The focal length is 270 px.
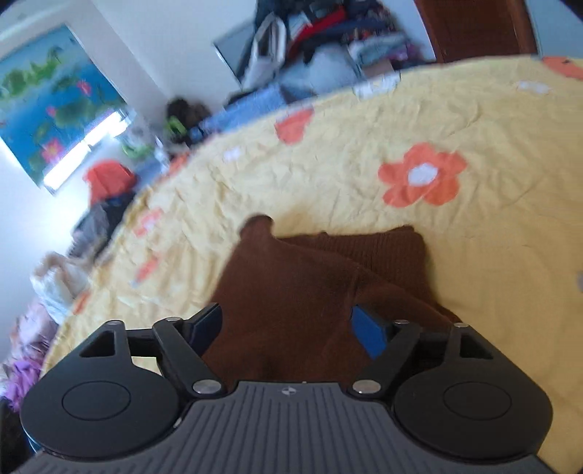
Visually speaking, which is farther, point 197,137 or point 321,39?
point 321,39

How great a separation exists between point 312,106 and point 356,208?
0.375 meters

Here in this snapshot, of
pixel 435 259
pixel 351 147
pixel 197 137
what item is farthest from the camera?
pixel 197 137

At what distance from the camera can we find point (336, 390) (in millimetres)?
58

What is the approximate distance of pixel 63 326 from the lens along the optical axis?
0.517 meters

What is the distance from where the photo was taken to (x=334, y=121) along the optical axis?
44.4cm

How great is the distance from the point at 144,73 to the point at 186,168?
253.6 centimetres

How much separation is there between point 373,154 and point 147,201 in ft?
2.041

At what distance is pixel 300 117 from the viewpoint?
1.758 feet

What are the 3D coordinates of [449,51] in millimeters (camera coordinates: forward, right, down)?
(1442, 1256, -1521)

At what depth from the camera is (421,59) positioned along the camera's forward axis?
1.538m

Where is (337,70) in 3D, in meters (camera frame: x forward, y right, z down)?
(1.468, 0.312, -1.124)

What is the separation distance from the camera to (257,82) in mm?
1647

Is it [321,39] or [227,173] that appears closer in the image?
[227,173]

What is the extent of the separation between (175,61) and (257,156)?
8.388ft

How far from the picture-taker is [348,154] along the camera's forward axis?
0.357 metres

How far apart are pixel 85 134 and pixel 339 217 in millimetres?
2502

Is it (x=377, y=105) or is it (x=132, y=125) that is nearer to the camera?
(x=377, y=105)

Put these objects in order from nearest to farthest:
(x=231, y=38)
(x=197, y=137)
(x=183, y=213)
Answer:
1. (x=183, y=213)
2. (x=197, y=137)
3. (x=231, y=38)

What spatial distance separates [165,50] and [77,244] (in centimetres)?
231.3

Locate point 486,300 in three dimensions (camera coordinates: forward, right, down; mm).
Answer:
(151, 139, 39)

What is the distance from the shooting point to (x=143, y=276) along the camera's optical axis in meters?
0.442

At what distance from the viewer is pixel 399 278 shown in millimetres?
189
